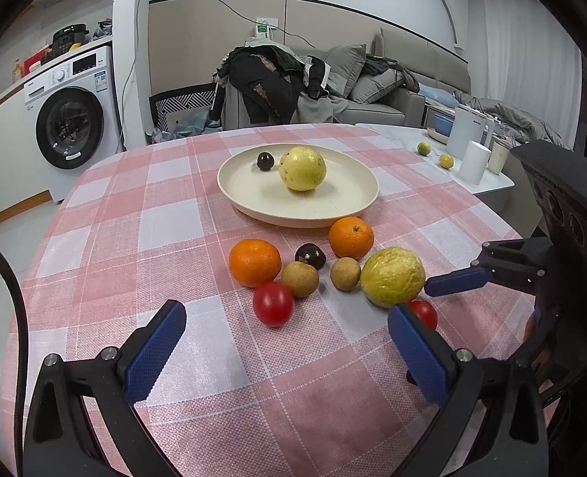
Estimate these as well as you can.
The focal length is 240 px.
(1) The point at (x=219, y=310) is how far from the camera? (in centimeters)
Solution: 17.1 cm
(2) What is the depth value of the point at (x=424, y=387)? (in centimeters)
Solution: 6.7 cm
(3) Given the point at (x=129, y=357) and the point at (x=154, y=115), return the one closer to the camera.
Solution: the point at (x=129, y=357)
